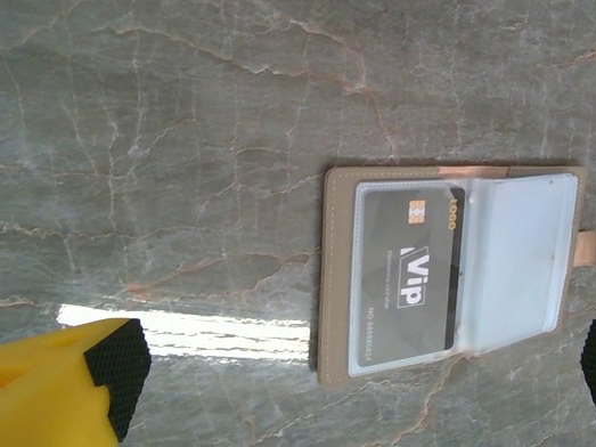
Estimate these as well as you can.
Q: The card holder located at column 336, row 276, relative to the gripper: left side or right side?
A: left
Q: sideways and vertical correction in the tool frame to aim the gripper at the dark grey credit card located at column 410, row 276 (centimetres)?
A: right: 2.2 centimetres, down: 6.6 centimetres
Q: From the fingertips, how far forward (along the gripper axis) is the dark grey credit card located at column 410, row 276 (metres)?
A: 0.104 metres
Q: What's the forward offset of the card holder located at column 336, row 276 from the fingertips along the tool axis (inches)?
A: 3.7 inches
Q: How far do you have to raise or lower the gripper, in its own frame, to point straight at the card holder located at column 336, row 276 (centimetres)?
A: down: 5.8 centimetres
